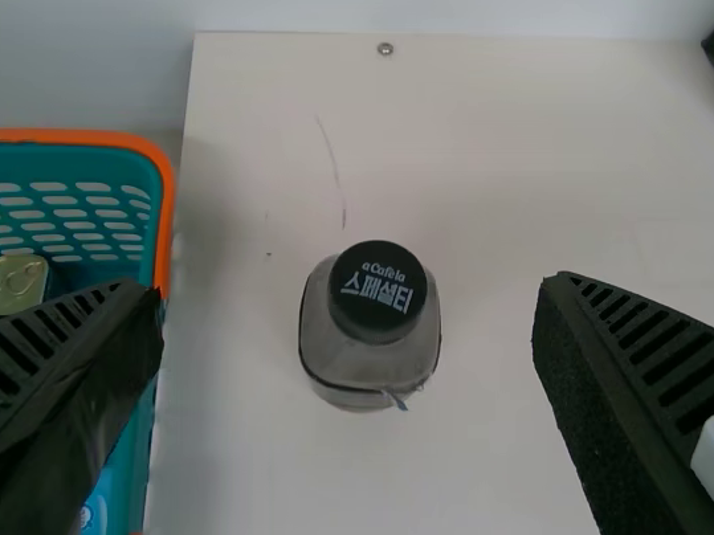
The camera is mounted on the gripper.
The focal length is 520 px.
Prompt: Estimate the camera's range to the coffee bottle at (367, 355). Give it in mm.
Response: 213 millimeters

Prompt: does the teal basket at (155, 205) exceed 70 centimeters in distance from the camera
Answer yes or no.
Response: no

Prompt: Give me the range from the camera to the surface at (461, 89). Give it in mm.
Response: 441 millimeters

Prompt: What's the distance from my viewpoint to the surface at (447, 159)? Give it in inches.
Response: 16.3 inches

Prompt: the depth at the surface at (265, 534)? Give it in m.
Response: 0.316 meters

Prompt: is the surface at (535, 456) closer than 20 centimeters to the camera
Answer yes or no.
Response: no

